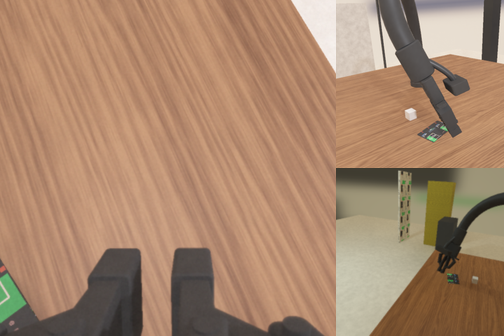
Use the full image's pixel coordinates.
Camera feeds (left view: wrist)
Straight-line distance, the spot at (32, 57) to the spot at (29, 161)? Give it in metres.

0.046

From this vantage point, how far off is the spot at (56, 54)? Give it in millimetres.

144

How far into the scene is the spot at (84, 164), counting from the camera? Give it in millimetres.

132

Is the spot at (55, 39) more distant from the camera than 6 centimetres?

yes

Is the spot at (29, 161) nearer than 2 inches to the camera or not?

no

